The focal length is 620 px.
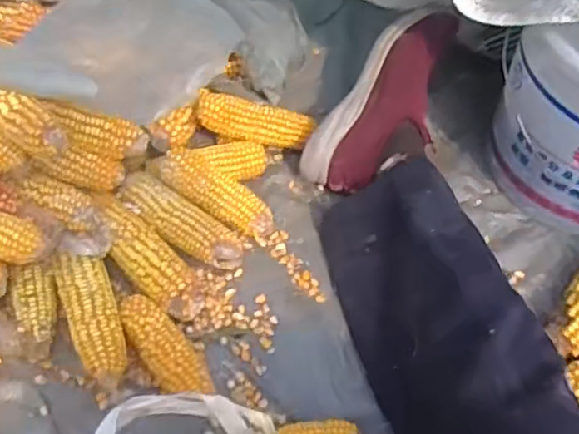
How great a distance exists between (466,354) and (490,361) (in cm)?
2.3

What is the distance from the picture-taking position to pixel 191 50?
2.157 ft

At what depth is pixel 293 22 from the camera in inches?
29.29

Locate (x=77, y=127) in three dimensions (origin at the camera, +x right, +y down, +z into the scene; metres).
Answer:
(-0.217, -0.092, 0.621)

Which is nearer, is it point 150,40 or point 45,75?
point 45,75

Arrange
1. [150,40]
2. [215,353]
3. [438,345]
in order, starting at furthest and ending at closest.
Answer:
1. [150,40]
2. [215,353]
3. [438,345]

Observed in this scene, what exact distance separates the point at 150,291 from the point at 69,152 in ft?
0.554

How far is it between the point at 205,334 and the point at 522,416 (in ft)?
0.982

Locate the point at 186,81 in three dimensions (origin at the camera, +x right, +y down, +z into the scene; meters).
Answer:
(-0.109, -0.144, 0.649)

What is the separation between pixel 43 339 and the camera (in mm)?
581

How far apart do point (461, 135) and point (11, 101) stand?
22.59 inches

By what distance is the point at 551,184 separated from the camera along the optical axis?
67.1 cm

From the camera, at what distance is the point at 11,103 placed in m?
0.575

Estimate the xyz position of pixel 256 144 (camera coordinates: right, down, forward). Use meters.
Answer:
(-0.038, -0.085, 0.718)

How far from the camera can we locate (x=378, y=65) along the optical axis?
2.314 ft

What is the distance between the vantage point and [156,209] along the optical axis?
2.158 ft

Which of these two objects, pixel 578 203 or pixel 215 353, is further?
pixel 578 203

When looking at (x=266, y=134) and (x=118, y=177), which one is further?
(x=266, y=134)

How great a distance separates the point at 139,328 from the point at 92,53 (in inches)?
11.95

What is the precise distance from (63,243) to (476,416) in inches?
16.28

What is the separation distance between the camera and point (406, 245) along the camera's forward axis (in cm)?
61.0

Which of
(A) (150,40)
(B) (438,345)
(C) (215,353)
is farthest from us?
(A) (150,40)

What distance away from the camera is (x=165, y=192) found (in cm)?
66.3
